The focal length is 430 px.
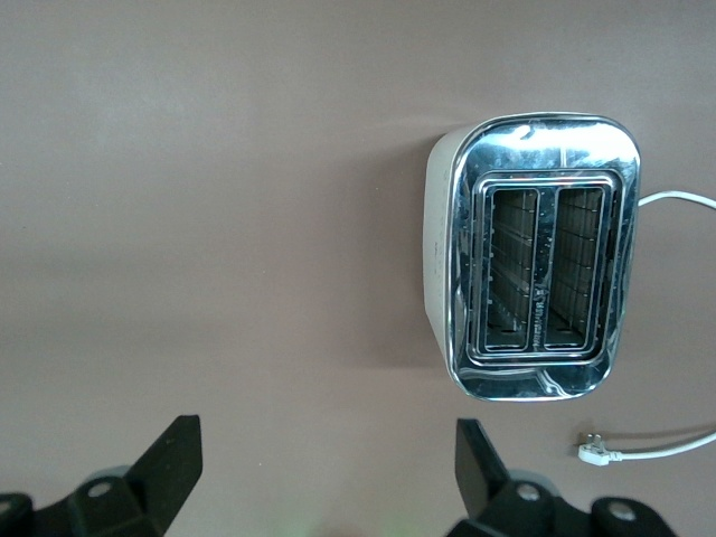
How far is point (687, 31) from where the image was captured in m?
0.474

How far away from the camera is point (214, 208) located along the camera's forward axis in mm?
527

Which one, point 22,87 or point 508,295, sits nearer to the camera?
point 508,295

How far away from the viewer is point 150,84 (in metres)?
0.492

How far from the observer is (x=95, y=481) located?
0.111m

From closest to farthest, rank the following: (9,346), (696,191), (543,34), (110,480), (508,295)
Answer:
(110,480) < (508,295) < (543,34) < (696,191) < (9,346)

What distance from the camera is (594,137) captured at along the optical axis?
33.1 centimetres

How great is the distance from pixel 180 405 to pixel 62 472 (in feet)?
0.713

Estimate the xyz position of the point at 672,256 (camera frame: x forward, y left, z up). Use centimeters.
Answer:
(53.7, -39.0, 1.7)

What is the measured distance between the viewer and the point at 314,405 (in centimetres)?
59.5

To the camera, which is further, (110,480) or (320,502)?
(320,502)

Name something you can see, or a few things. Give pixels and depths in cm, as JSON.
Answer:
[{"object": "toaster", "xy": [542, 257], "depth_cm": 35.6}]

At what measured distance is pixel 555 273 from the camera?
42.1 centimetres

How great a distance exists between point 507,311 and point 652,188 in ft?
0.881

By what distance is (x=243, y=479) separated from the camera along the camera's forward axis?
0.627 metres

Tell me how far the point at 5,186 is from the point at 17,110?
93 mm

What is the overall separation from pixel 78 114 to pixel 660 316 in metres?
0.760

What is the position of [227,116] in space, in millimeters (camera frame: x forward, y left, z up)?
(500, 155, 178)
